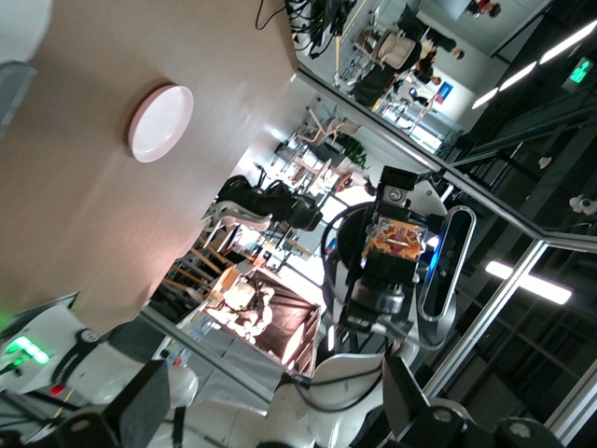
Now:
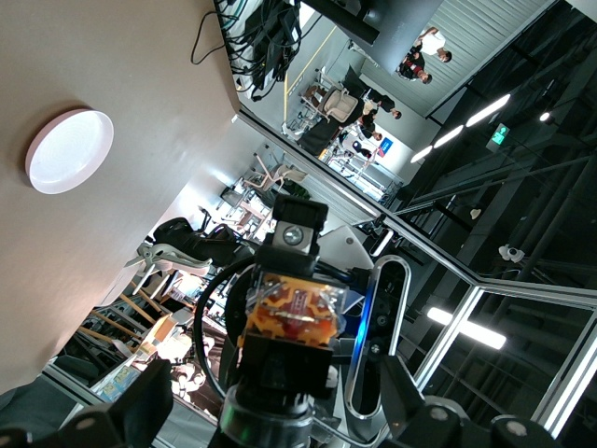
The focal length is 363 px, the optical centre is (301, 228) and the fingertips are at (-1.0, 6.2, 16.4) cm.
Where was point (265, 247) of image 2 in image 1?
[381, 202]
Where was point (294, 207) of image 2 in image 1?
[395, 176]
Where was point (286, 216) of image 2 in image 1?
[390, 181]
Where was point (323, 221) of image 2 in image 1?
[413, 184]
